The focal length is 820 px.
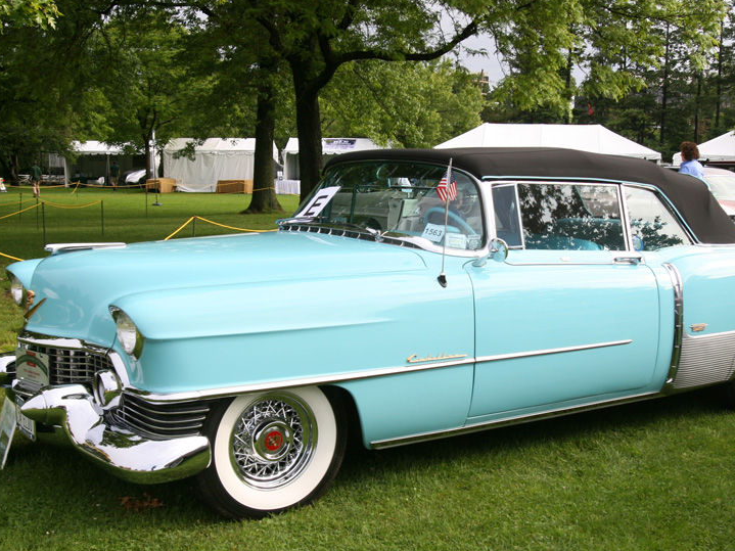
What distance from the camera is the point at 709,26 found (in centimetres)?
1387

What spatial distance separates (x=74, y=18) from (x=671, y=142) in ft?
177

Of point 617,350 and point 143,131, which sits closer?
point 617,350

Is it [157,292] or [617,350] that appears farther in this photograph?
[617,350]

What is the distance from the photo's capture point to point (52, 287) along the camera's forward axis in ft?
12.5

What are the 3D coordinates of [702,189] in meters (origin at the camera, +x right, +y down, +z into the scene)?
(2.06, -0.53, 4.94)

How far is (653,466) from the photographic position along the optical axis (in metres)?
4.12

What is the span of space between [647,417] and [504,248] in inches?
71.2

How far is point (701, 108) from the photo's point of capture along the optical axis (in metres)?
58.5

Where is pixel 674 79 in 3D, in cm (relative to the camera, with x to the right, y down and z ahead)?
(2270, -1454, 5986)

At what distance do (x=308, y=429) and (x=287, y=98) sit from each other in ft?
52.3

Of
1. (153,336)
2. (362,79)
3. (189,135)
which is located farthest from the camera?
(189,135)

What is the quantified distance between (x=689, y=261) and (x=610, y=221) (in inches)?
20.5

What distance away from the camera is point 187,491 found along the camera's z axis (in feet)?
12.6

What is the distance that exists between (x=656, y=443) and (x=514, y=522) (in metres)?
1.39

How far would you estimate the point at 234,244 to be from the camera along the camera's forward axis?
4.33 metres

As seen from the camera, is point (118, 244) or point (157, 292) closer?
point (157, 292)

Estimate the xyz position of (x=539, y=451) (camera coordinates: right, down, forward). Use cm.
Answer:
(93, 95, 438)

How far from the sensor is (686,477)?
3.96 m

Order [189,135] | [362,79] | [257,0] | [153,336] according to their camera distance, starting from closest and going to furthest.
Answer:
[153,336]
[257,0]
[362,79]
[189,135]

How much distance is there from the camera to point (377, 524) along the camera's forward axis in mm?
3490

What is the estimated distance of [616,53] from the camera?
1432cm

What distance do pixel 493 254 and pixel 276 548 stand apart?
1661 mm
